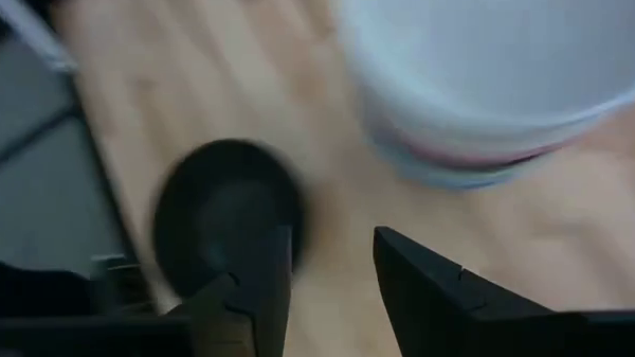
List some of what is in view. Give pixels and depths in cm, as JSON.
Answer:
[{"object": "black bowl", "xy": [225, 221], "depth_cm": 34.3}]

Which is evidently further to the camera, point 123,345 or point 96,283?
point 96,283

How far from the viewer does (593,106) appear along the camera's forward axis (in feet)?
0.507

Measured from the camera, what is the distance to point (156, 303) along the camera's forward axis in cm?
36.2

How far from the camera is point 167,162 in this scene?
0.392 metres

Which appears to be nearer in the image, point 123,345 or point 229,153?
point 123,345

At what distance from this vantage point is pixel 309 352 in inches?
12.76

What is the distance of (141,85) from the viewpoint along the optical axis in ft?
1.379

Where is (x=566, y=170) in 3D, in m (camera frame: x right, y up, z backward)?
(0.222, 0.007, -0.309)

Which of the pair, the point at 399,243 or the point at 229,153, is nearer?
the point at 399,243

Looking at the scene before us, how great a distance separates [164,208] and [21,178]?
278 millimetres

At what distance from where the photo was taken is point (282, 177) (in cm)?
30.0

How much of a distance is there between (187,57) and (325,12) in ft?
0.569

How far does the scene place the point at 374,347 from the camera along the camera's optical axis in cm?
31.4

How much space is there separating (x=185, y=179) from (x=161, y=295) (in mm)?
141

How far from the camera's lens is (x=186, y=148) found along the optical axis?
1.280ft

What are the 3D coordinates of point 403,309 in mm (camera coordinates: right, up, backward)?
(21, -32, -85)

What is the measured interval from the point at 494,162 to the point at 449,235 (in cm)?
14.1
